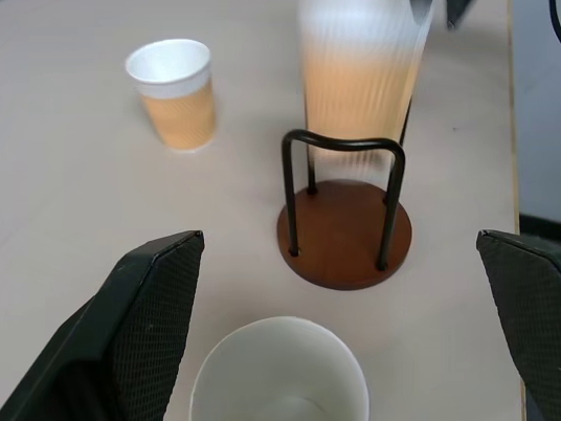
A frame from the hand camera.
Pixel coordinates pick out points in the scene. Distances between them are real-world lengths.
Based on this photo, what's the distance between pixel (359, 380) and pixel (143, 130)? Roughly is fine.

34 centimetres

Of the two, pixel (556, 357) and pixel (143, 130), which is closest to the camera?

pixel (556, 357)

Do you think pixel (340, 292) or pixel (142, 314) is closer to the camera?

pixel (142, 314)

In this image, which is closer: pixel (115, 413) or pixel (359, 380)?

pixel (115, 413)

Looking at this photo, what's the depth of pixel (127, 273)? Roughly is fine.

7 centimetres

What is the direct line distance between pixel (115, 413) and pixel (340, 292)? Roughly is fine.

24 centimetres

